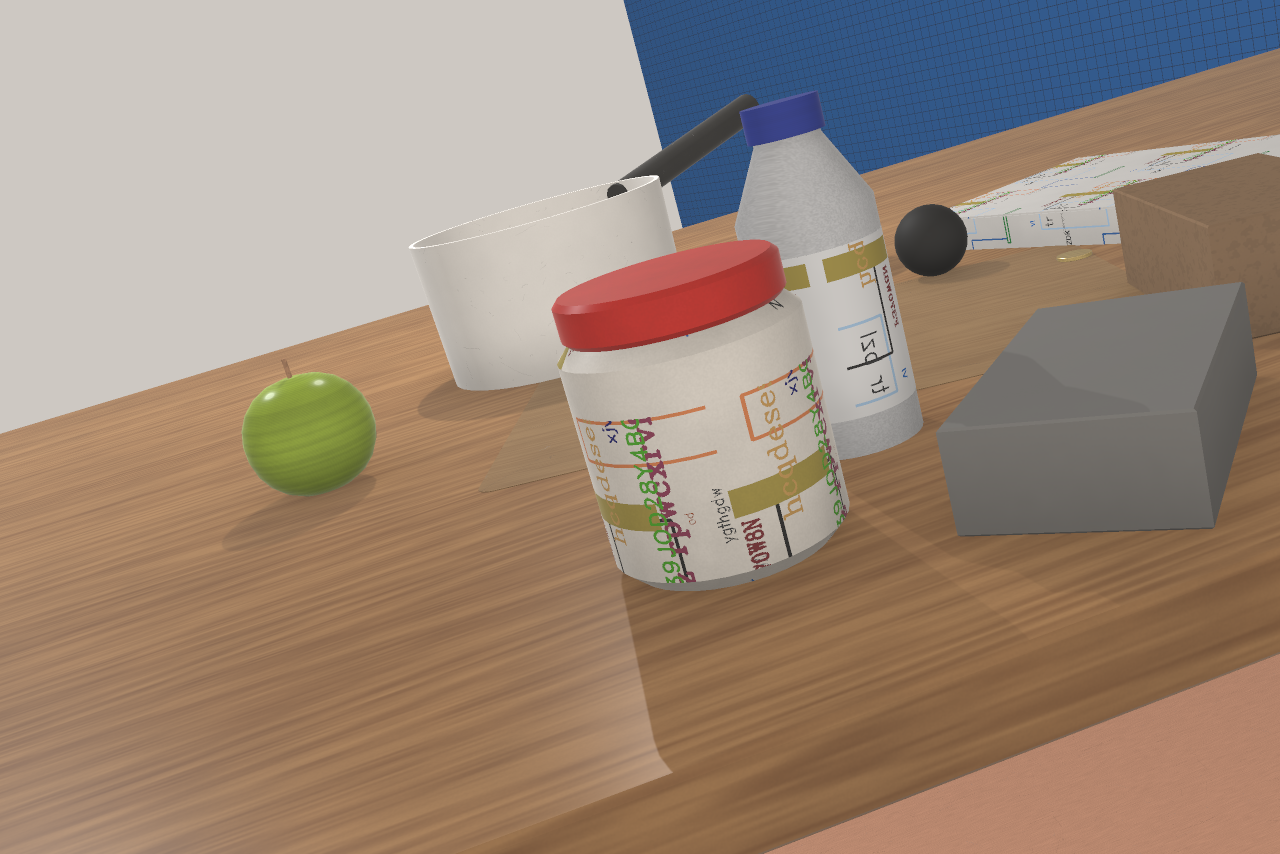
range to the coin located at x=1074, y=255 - 0.680 m
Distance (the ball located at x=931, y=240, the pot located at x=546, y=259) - 0.226 m
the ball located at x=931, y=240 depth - 0.711 m
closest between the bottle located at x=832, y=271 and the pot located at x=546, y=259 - the bottle
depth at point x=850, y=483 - 0.441 m
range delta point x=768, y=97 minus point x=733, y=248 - 4.767 m
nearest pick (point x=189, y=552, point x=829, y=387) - point x=829, y=387
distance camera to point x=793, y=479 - 0.375 m
